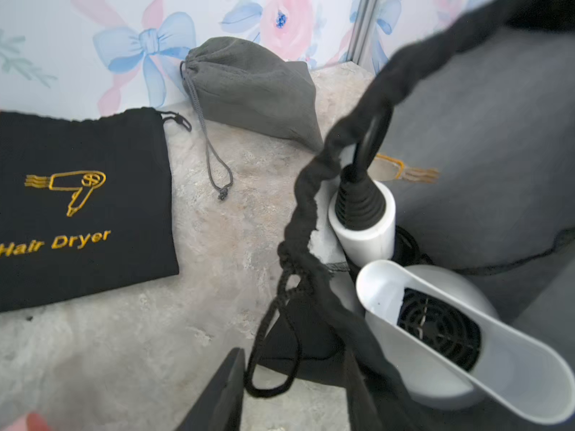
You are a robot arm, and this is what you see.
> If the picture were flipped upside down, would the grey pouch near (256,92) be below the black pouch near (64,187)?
yes
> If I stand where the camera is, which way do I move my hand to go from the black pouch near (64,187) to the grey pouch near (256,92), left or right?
right
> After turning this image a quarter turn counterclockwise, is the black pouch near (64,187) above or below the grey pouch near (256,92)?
below
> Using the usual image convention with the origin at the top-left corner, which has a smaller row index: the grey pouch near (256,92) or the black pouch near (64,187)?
the grey pouch
